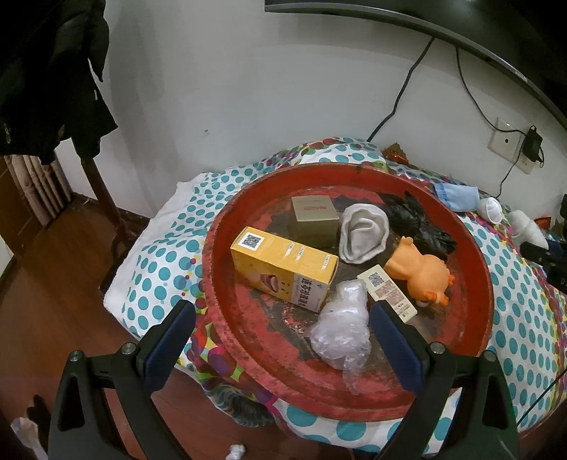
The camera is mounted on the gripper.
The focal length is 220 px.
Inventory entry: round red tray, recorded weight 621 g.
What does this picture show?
A robot's gripper is poised in front of a round red tray of assorted small items on a table with a dotted cloth.
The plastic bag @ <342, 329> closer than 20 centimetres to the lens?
yes
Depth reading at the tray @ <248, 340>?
roughly 17.2 centimetres
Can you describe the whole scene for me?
A table covered with a teal-dotted cloth stands against a plain pale wall, with part of a dark screen hanging above it. A round red tray on the table holds boxes, crumpled bags, a rolled-up white cloth item and an orange toy. Dark clothing hangs on the left above a reddish-brown floor, and black gripper parts reach in from the bottom.
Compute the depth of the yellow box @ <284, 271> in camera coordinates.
roughly 16.7 centimetres
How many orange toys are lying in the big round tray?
Just one.
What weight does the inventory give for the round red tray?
The inventory lists its weight as 621 g.
